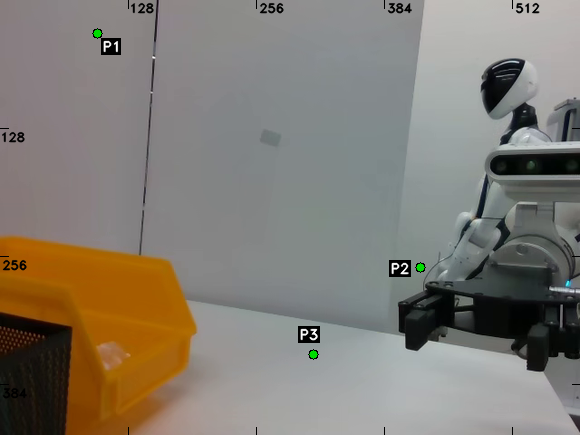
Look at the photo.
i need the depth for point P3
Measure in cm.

65.7 centimetres

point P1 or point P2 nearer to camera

Point P1

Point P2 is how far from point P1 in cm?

199.2 centimetres

